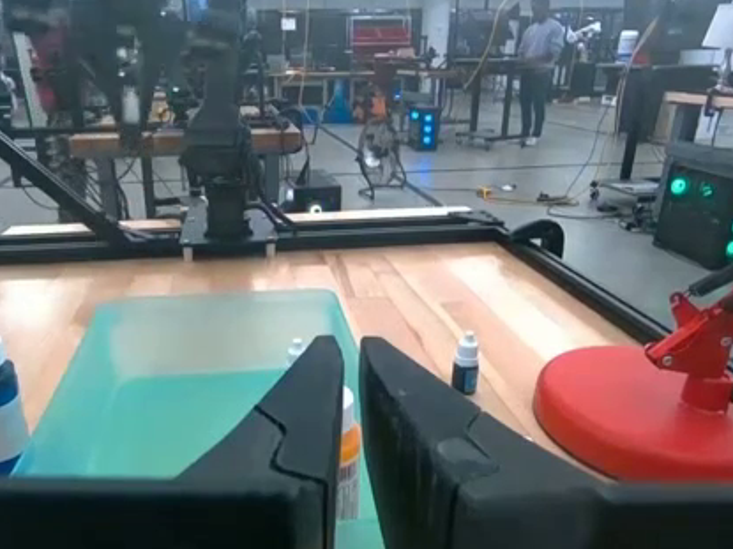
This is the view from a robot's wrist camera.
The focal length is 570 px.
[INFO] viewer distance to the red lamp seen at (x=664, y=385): 42.5 centimetres
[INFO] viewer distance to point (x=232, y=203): 72.8 centimetres
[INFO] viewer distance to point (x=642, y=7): 405.5 centimetres
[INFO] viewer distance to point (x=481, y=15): 437.1 centimetres
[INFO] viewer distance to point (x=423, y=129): 455.5 centimetres
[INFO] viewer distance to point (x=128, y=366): 44.2 centimetres
